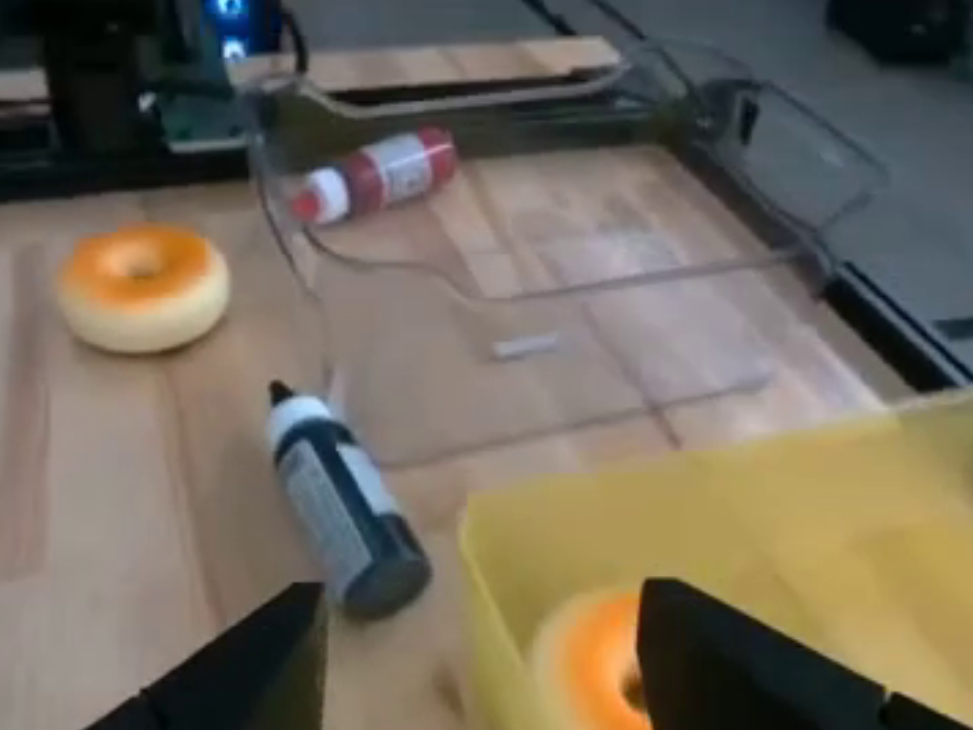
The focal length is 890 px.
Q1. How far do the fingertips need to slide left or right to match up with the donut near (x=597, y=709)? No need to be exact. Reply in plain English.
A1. The lateral move that lines the hand up with the donut near (x=597, y=709) is 4 centimeters to the right.

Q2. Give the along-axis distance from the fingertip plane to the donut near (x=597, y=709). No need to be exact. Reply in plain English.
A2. Measured along the approach axis, the fingertips are short of the donut near (x=597, y=709) by 14 centimeters.

